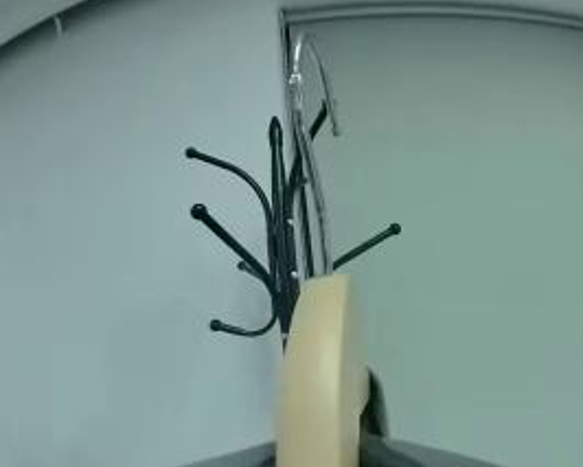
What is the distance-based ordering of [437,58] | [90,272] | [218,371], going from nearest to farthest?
[218,371] → [90,272] → [437,58]

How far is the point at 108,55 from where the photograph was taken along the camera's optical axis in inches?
45.01

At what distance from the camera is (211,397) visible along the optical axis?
0.790 metres

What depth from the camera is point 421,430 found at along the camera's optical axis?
0.837 m

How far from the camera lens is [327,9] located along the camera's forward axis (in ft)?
3.945

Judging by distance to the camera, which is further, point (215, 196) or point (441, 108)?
point (441, 108)

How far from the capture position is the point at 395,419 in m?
0.855

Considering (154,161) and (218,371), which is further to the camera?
(154,161)

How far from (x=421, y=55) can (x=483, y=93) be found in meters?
0.269

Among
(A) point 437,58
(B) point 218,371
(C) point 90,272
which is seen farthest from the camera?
(A) point 437,58

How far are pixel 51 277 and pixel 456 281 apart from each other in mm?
1279

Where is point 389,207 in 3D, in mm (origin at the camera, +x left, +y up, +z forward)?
(-303, 86, 1007)

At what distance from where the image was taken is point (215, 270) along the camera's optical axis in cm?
86.8

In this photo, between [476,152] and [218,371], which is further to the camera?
[476,152]

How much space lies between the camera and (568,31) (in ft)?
3.545

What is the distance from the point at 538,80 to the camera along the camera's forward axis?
1.047 metres

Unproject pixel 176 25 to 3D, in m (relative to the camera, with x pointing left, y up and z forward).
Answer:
(0.433, 0.768, 1.122)

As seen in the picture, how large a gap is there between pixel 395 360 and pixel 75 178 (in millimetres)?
1176

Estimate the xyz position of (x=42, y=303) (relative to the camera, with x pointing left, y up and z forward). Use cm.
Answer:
(80.9, -20.5, 94.2)

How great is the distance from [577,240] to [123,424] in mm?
1551

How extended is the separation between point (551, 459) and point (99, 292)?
1540mm

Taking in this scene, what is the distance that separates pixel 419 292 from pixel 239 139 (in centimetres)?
69.8

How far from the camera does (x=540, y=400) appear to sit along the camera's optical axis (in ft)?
2.604
